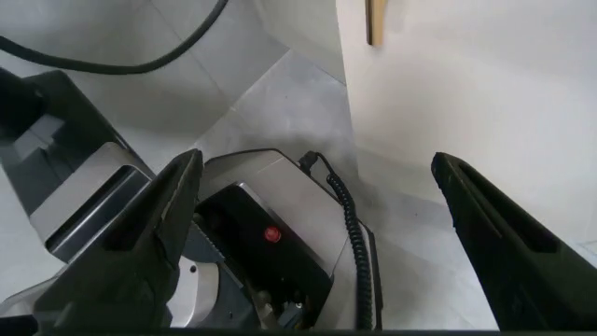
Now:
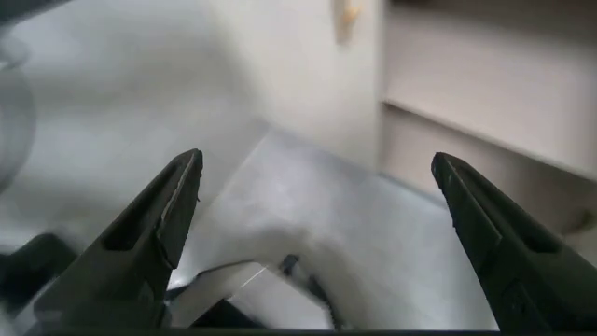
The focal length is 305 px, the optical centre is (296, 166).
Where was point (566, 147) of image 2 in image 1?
out of view
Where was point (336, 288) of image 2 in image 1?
hidden
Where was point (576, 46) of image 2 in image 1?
out of view
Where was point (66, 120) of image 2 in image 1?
out of view
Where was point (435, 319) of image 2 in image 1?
[447, 257]
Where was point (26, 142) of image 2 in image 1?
out of view
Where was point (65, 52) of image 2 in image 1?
out of view
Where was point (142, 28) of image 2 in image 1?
out of view
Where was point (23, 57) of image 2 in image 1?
out of view
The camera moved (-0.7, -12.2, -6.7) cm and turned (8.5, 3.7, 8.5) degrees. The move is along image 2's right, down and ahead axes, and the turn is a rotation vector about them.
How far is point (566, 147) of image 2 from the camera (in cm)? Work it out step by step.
In image 1: out of view, so can't triangulate
Estimated depth ≈ 45.7 cm
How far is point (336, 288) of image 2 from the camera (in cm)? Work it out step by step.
In image 1: hidden, so can't triangulate
Estimated depth ≈ 84.6 cm
